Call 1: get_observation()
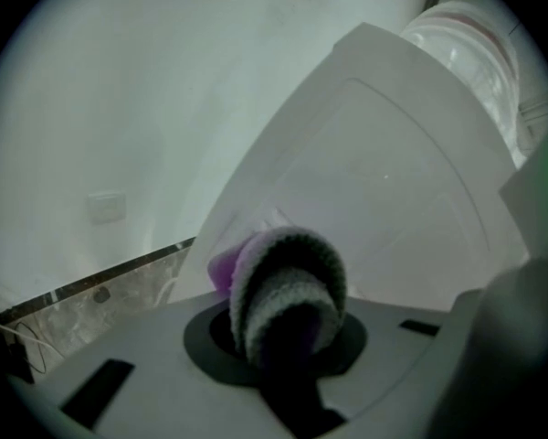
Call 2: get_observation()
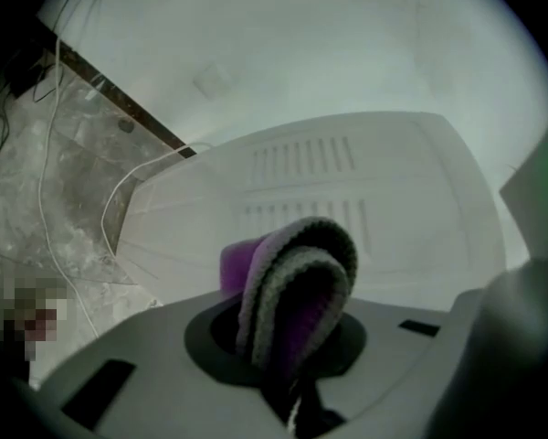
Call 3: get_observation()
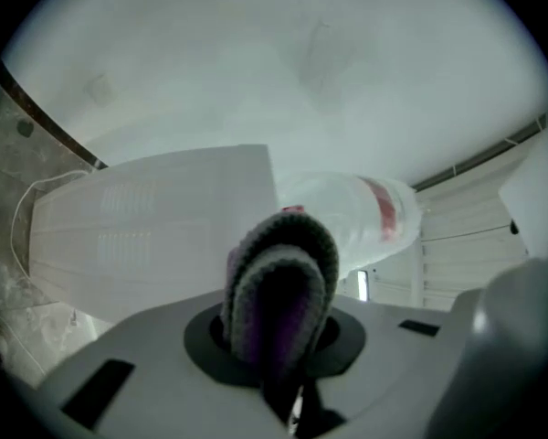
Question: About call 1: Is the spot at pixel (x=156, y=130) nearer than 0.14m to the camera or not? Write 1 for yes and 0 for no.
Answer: 0

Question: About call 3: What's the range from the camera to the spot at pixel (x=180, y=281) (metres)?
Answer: About 0.148m.

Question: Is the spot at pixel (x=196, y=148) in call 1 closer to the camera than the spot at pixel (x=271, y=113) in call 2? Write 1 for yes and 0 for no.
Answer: 1

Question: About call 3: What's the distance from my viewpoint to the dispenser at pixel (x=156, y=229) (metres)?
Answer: About 0.152m.

